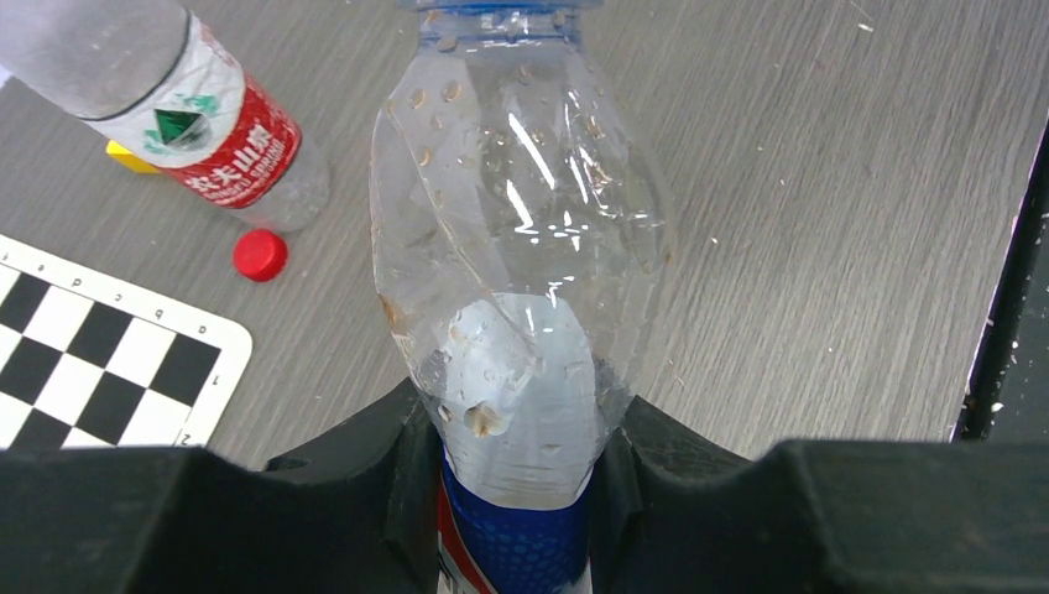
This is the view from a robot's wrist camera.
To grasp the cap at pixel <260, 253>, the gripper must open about 33 millimetres.
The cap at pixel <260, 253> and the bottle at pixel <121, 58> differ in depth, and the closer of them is the bottle.
